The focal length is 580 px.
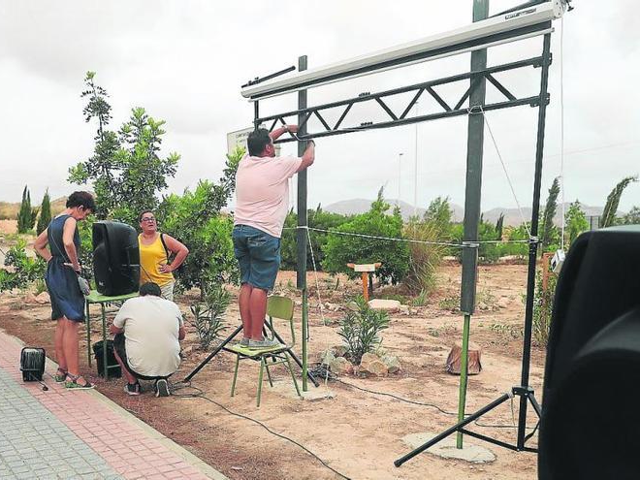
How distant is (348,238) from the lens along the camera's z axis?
12555 millimetres

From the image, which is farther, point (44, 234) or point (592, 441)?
point (44, 234)

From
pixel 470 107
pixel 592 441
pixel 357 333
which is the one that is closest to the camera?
pixel 592 441

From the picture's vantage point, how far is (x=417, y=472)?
12.5 ft

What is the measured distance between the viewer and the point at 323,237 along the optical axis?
1719 centimetres

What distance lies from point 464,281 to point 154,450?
2.44 metres

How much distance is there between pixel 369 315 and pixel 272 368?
4.42 feet

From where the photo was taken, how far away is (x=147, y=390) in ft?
18.7

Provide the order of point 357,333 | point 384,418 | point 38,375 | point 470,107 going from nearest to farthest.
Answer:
point 470,107
point 384,418
point 38,375
point 357,333

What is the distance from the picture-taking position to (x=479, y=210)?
12.9 feet

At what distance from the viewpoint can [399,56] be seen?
14.0 ft

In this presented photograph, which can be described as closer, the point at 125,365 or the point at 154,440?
the point at 154,440

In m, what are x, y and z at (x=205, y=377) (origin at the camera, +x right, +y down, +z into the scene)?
(-1.23, 1.47, 6.19)

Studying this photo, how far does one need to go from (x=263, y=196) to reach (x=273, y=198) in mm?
91

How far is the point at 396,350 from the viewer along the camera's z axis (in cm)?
763

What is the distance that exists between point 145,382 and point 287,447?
229 cm

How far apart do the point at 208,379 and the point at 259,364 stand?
93cm

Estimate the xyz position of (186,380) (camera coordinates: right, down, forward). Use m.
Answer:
(-1.36, 1.43, 5.90)

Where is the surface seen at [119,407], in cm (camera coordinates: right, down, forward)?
(-174, 146, 502)

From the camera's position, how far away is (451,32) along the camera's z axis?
3854 mm

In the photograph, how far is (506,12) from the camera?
141 inches

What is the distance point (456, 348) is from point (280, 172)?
3.16 meters

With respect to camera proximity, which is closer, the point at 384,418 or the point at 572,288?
the point at 572,288
